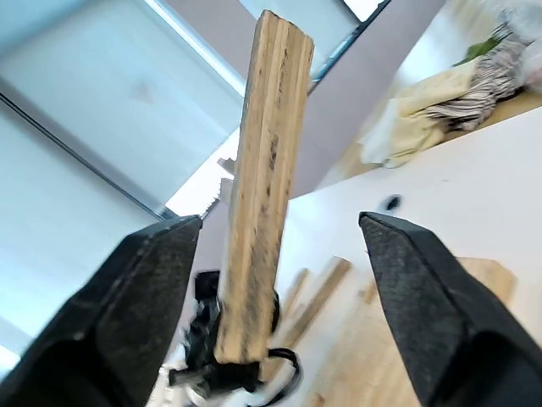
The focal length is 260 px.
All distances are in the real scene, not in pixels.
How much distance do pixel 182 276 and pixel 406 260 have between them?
0.219ft

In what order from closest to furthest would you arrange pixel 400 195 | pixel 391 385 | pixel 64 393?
pixel 64 393 < pixel 391 385 < pixel 400 195

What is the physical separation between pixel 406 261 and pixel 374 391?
0.197 meters

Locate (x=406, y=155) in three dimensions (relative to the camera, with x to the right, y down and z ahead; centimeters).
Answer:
(23.6, -10.5, 46.5)

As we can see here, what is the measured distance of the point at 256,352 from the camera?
0.161 m

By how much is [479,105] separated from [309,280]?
0.390m

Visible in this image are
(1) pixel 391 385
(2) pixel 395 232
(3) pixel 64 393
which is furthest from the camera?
(1) pixel 391 385

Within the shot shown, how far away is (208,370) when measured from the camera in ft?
0.716

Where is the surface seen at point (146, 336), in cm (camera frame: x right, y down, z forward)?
(-3.2, 3.0, 6.4)

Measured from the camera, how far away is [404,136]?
1.519 ft

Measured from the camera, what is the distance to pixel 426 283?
6.0cm

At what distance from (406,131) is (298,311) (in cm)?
36.3

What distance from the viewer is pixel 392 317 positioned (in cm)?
7.7

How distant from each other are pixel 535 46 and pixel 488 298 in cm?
45.7

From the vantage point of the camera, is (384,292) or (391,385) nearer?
(384,292)

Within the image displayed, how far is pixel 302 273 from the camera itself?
0.478 meters

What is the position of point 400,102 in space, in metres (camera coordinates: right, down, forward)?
(0.229, -0.203, 0.469)

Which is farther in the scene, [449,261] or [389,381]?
[389,381]

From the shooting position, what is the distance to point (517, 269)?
0.664ft

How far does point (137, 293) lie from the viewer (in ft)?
0.200

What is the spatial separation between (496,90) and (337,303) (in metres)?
0.413

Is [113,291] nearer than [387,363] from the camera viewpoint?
Yes

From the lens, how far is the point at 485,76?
415mm
